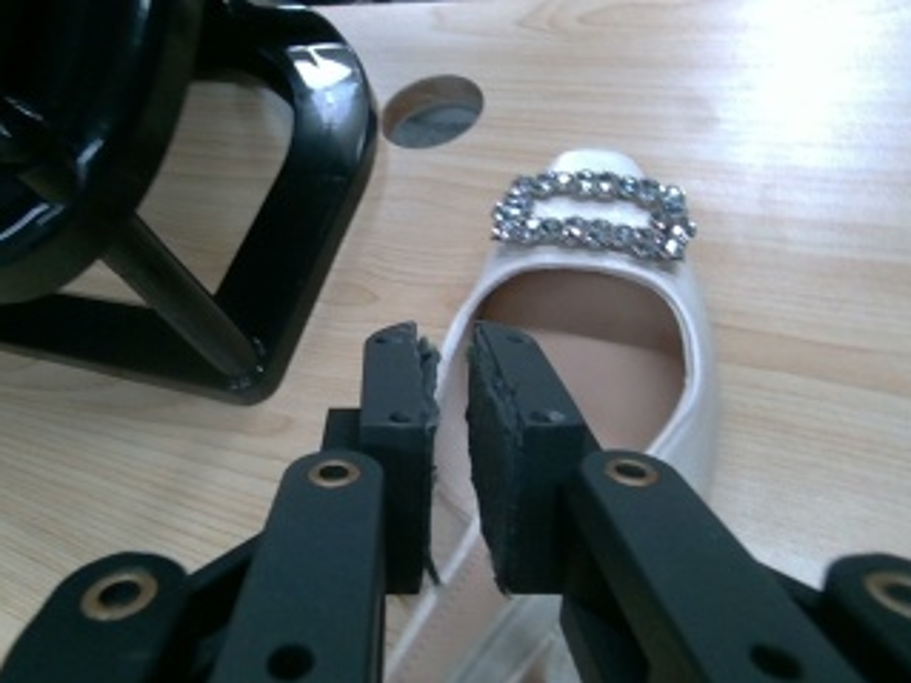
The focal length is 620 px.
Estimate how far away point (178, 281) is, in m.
0.19
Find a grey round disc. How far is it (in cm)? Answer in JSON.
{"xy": [435, 110], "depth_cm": 30.3}
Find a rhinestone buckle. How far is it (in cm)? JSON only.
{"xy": [592, 218], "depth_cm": 18.3}
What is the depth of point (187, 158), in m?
0.32
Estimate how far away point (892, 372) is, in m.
0.18
